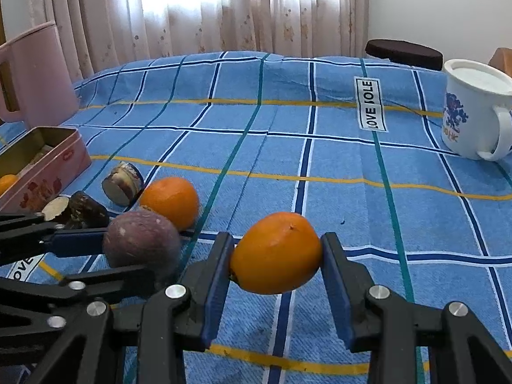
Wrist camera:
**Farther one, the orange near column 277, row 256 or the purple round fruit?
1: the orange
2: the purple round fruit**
2

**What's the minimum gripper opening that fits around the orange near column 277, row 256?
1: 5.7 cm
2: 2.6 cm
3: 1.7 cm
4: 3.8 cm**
4

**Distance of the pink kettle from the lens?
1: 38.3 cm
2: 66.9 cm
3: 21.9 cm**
1

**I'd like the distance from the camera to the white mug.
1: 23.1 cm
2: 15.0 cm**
1

